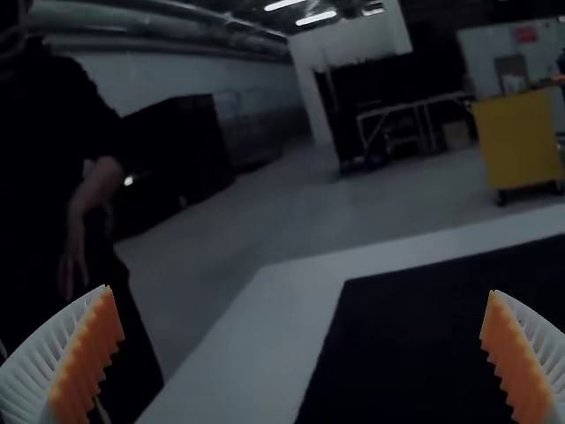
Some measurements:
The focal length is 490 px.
1. For point [447, 256] and point [259, 401], whose distance to the camera is larger?
Point [447, 256]
2. From where the camera stands, is point [380, 252] or point [434, 326] closer?
Point [434, 326]
3. Point [465, 196] is how far from the camera (inches)?
Approximately 181.9 inches
4. I need to know which of point [201, 403] and point [534, 216] is farther from the camera.
Point [534, 216]
5. how far apart point [465, 196] and point [534, 216]
[inches]
Approximately 148.2 inches
